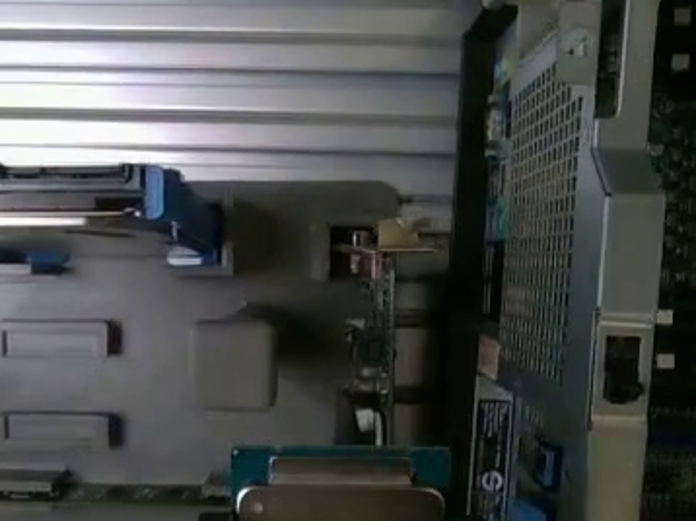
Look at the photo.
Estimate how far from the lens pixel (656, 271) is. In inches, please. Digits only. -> 8.9
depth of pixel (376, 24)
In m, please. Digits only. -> 0.397
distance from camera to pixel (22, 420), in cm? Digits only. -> 36.9
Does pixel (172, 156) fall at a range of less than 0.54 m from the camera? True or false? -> true
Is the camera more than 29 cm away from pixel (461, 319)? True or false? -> true
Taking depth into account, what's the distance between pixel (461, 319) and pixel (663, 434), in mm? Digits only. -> 113
